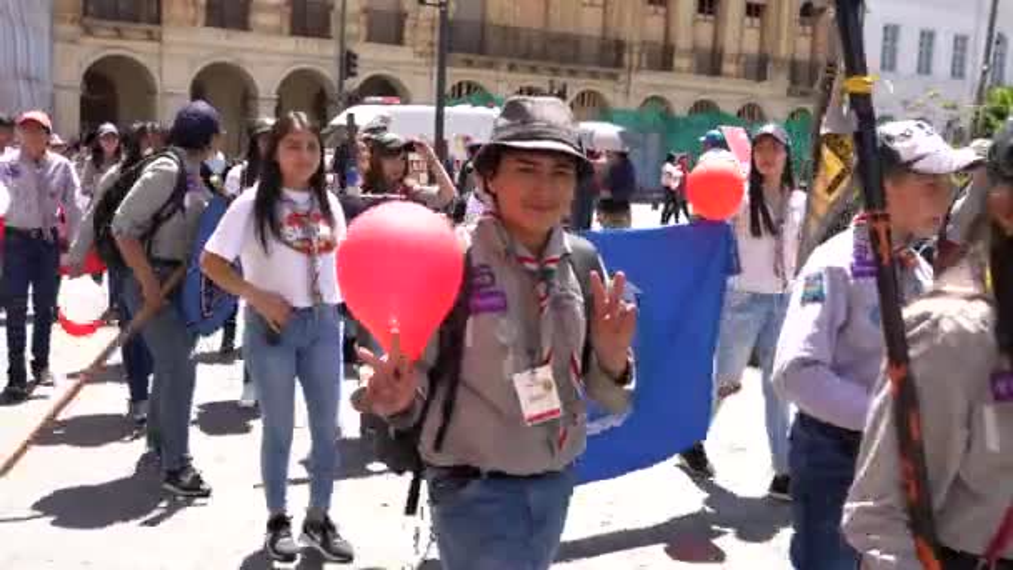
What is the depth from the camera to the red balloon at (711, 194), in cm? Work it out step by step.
Edge pixels: (685, 190), (744, 190)
Physical size across the view ≈ 28.4 cm
Apparent size = 744 − 685 = 59 px
Focal length ≈ 1170 px
Distance = focal length × physical size ÷ apparent size = 1170 × 28.4 ÷ 59 = 563.2 cm
